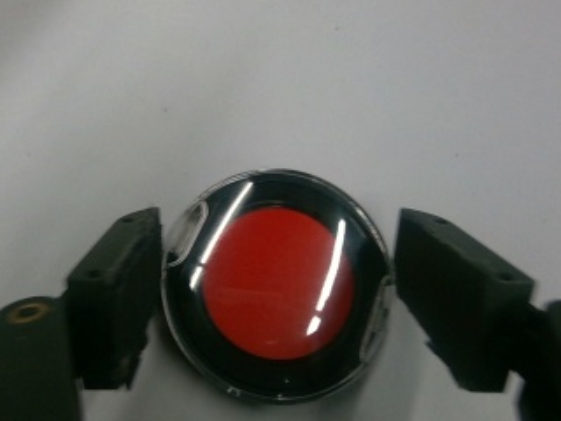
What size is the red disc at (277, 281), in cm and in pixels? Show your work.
Physical size ≈ 3.4 cm
Opposite edges: (277, 207), (277, 358)
Size in the image = 358 - 207 = 151 px
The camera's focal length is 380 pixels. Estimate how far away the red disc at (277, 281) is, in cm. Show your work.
Depth = focal length × physical size / size in the image = 380 × 3.4 / 151 = 8.6 cm
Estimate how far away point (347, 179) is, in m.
0.124
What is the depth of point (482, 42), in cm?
14.8
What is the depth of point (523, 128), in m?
0.136
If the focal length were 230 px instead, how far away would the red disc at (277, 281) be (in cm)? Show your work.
Depth = focal length × physical size / size in the image = 230 × 3.4 / 151 = 5.2 cm
